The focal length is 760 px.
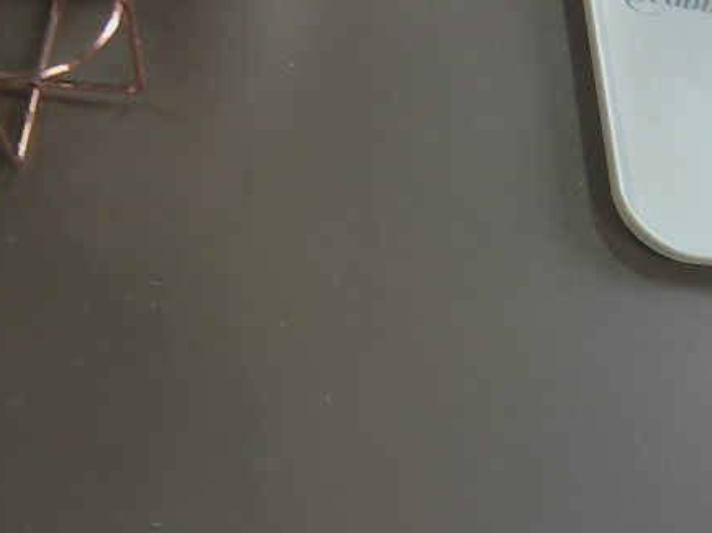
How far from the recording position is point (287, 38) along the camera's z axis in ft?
1.307

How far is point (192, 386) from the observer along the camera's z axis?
311 millimetres

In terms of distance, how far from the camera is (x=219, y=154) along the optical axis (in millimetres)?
361

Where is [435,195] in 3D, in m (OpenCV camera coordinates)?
(0.038, -0.034, 0.366)

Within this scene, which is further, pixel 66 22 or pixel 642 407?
pixel 66 22

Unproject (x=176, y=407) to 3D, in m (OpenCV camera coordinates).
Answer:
(-0.071, 0.056, 0.306)

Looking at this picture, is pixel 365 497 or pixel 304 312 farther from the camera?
pixel 304 312

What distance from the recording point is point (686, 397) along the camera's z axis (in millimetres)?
333

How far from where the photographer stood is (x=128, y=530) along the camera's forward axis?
0.931ft

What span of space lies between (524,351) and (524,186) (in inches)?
3.45

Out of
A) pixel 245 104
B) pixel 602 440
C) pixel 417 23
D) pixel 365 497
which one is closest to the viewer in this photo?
pixel 365 497

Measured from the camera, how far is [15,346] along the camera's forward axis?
309 millimetres

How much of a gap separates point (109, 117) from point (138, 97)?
0.018 meters

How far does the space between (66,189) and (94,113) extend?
4.3 centimetres

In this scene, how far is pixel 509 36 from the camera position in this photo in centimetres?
41.9

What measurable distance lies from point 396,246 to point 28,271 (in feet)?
0.520

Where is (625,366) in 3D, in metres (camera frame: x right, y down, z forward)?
(0.120, 0.044, 0.337)

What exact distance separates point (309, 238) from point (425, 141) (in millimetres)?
81

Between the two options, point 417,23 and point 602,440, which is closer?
point 602,440

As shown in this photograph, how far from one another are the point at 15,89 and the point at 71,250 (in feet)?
0.300

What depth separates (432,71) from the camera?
0.401 m

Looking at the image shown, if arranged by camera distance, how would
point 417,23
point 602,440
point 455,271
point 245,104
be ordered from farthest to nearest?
point 417,23 → point 245,104 → point 455,271 → point 602,440

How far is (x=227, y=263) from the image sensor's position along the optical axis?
13.27 inches
